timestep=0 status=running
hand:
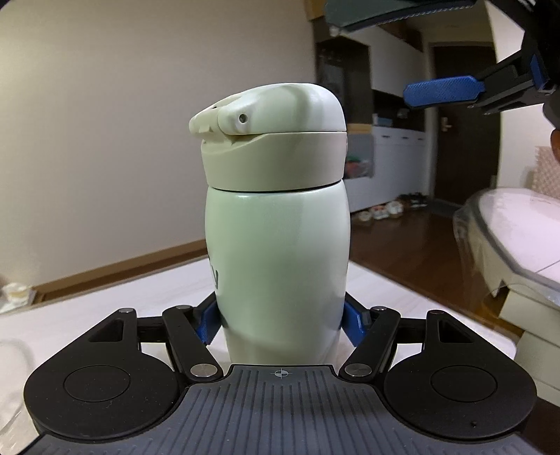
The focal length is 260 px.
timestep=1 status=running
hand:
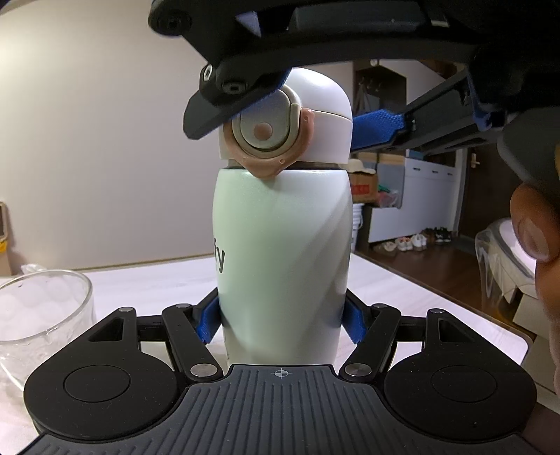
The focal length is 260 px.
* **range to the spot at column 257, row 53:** 5cm
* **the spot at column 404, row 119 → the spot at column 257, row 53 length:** 9cm
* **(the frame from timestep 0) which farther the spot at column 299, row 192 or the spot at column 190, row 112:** the spot at column 190, row 112
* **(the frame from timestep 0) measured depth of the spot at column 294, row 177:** 9cm
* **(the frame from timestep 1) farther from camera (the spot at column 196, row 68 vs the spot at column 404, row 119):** the spot at column 196, row 68
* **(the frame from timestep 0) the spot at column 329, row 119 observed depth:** 9cm
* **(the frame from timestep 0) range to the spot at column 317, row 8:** 140cm
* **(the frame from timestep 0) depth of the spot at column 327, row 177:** 10cm
